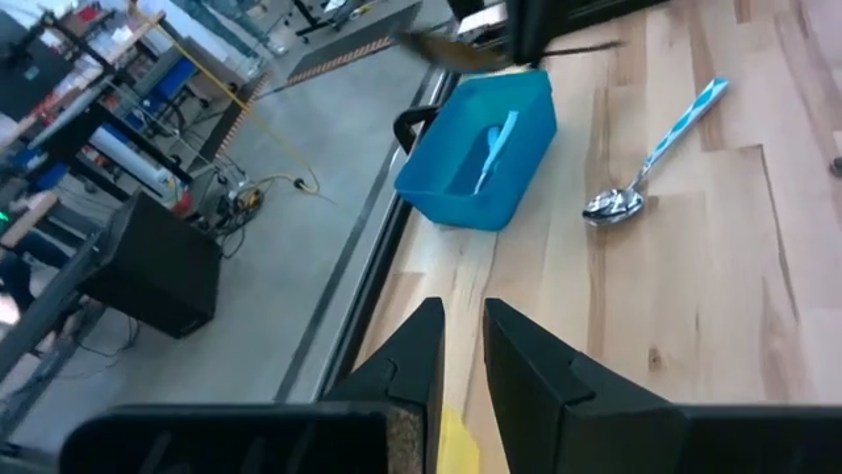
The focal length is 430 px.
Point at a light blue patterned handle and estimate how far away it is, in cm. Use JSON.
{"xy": [715, 91], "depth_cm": 40.3}
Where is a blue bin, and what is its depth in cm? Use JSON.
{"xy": [437, 179], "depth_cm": 51.8}
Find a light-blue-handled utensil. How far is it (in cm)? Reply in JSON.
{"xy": [615, 204], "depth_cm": 37.8}
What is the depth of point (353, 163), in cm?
244.5
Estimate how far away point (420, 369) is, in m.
0.07
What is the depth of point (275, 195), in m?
2.70
